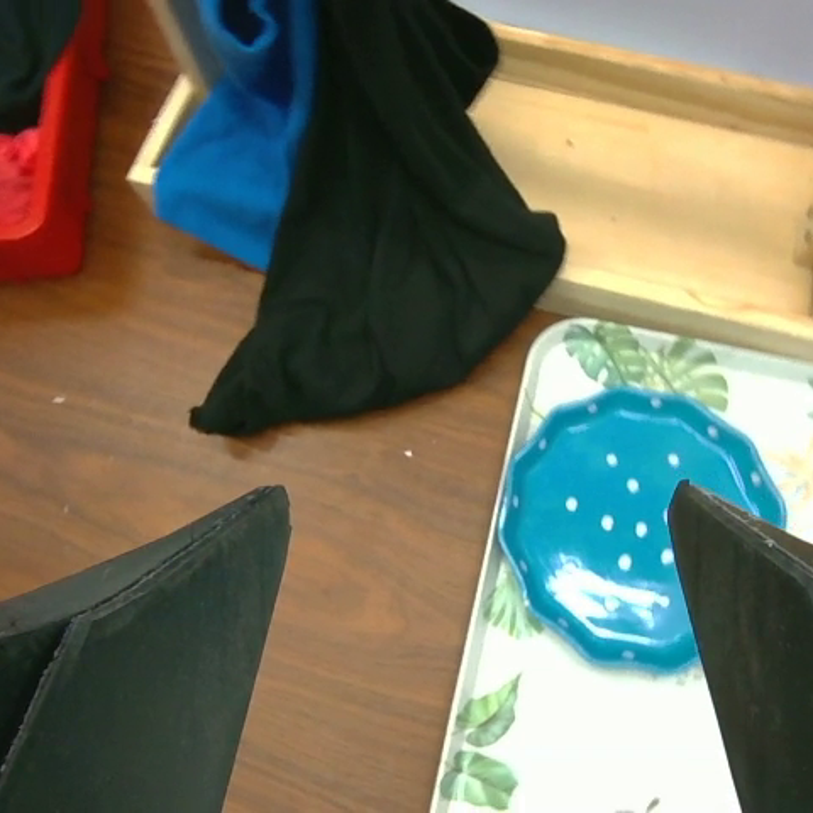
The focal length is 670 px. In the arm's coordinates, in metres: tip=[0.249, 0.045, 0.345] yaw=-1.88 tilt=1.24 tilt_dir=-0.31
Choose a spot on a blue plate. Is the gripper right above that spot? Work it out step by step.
Blue plate: pixel (590, 490)
Going straight down, the gripper lands at: (484, 612)
Offset right in the image ≈ 0.075 m
Offset up in the image ≈ 0.083 m
Image right, in the arm's axes = (cos(yaw), sin(yaw)) = (cos(-1.88), sin(-1.88)) = (-0.304, -0.953)
Image up, in the arm's axes = (-sin(yaw), cos(yaw)) = (0.953, -0.304)
Move = offset right × image right + offset up × image up = 0.075 × (-0.304, -0.953) + 0.083 × (0.953, -0.304) = (0.056, -0.097) m
New position = tip + move = (0.249, 0.045) + (0.056, -0.097) = (0.305, -0.052) m
Distance to move = √(0.056² + (-0.097)²) = 0.112 m
Lined up (within 0.02 m)? 0.112 ≥ 0.02, so no
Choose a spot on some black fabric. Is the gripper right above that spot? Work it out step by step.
Black fabric: pixel (412, 258)
Going straight down, the gripper lands at: (484, 612)
Offset right in the image ≈ -0.051 m
Offset up in the image ≈ 0.237 m
Image right, in the arm's axes = (cos(yaw), sin(yaw)) = (cos(-1.88), sin(-1.88)) = (-0.304, -0.953)
Image up, in the arm's axes = (-sin(yaw), cos(yaw)) = (0.953, -0.304)
Move = offset right × image right + offset up × image up = -0.051 × (-0.304, -0.953) + 0.237 × (0.953, -0.304) = (0.241, -0.023) m
New position = tip + move = (0.249, 0.045) + (0.241, -0.023) = (0.490, 0.022) m
Distance to move = √(0.241² + (-0.023)²) = 0.242 m
Lined up (within 0.02 m)? 0.242 ≥ 0.02, so no
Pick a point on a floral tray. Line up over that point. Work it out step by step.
Floral tray: pixel (556, 732)
Going straight down, the gripper lands at: (484, 612)
Offset right in the image ≈ 0.047 m
Offset up in the image ≈ -0.075 m
Image right, in the arm's axes = (cos(yaw), sin(yaw)) = (cos(-1.88), sin(-1.88)) = (-0.304, -0.953)
Image up, in the arm's axes = (-sin(yaw), cos(yaw)) = (0.953, -0.304)
Move = offset right × image right + offset up × image up = 0.047 × (-0.304, -0.953) + (-0.075) × (0.953, -0.304) = (-0.086, -0.022) m
New position = tip + move = (0.249, 0.045) + (-0.086, -0.022) = (0.163, 0.023) m
Distance to move = √((-0.086)² + (-0.022)²) = 0.089 m
Already lined up (within 0.02 m)? 0.089 ≥ 0.02, so no
